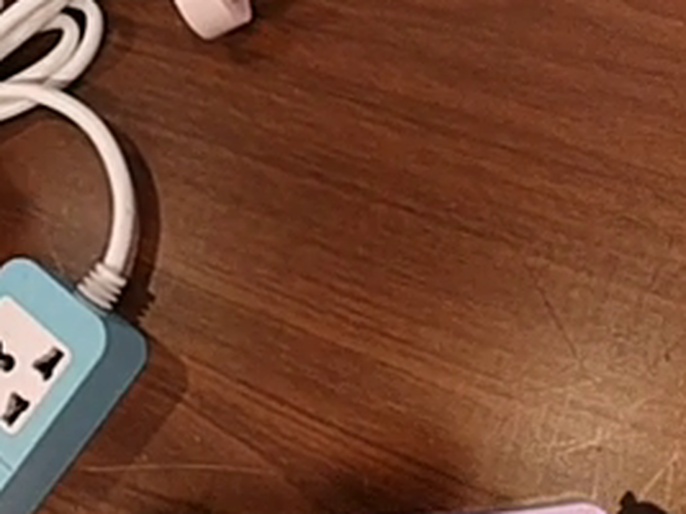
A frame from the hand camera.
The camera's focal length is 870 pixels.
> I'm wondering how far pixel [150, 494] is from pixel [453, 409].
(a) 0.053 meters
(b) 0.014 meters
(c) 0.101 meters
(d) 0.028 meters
c
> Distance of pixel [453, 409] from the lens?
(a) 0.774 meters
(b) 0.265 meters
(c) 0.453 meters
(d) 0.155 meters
b
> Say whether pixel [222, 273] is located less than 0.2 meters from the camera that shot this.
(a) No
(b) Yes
a
